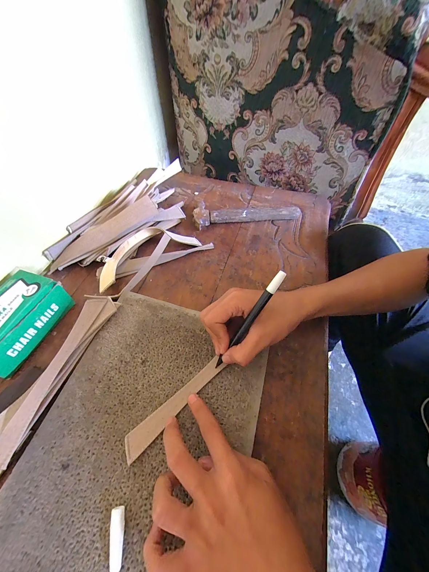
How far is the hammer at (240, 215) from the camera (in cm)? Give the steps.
Edges: (192, 219), (300, 209)
True size across the view ≈ 21.9 cm
Size in pixels = √((300 - 192)² + (219 - 209)²) = 108 px
Focal length ≈ 220 px
Distance from the camera = focal length · true size / size in pixels = 220 · 21.9 / 108 = 44.6 cm
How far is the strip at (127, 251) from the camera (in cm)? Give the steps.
Edges: (98, 292), (201, 242)
True size across the view ≈ 19.2 cm
Size in pixels = √((201 - 98)² + (292 - 242)²) = 114 px
Distance from the camera = focal length · true size / size in pixels = 220 · 19.2 / 114 = 37.1 cm
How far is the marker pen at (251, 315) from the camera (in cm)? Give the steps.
Edges: (283, 271), (216, 368)
True size across the view ≈ 12.7 cm
Size in pixels = √((283 - 216)² + (368 - 271)²) = 118 px
Distance from the camera = focal length · true size / size in pixels = 220 · 12.7 / 118 = 23.7 cm
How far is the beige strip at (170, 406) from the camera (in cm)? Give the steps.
Edges: (214, 360), (126, 453)
True size across the view ≈ 14.1 cm
Size in pixels = √((214 - 126)² + (453 - 360)²) = 128 px
Distance from the camera = focal length · true size / size in pixels = 220 · 14.1 / 128 = 24.2 cm
